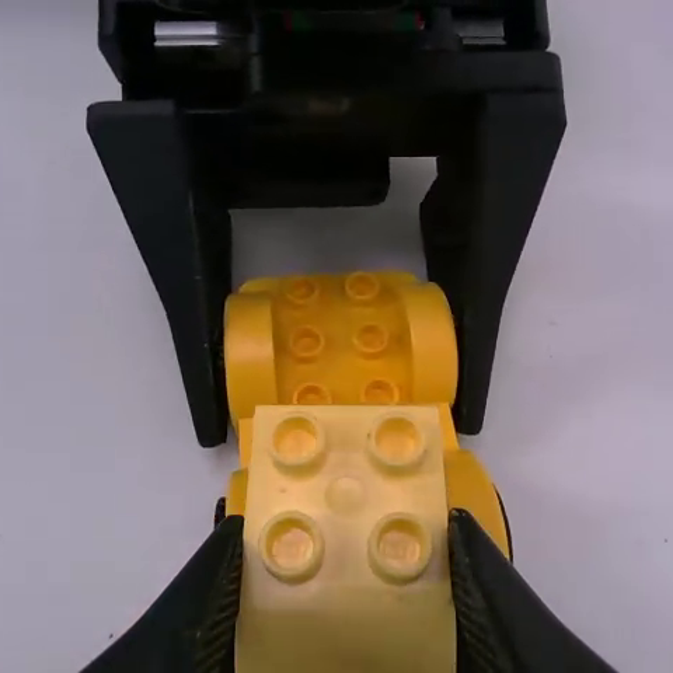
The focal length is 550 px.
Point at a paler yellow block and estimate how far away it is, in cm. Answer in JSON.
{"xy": [347, 589], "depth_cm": 8.0}
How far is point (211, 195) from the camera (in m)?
0.142
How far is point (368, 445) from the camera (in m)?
0.089
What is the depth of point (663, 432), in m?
0.155
